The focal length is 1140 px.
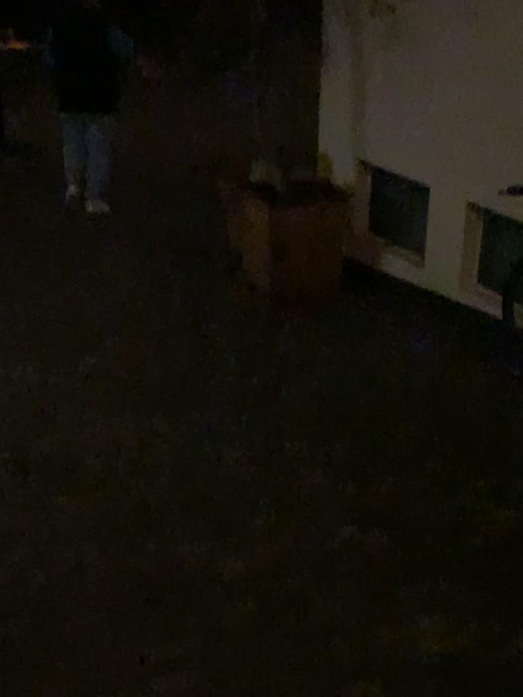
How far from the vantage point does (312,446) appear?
3.98m

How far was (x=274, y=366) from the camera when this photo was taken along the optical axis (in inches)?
195

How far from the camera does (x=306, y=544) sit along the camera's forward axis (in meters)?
3.21

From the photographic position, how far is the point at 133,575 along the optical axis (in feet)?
9.85

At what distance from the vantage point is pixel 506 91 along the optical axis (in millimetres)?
4944

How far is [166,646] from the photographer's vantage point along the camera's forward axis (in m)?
2.66
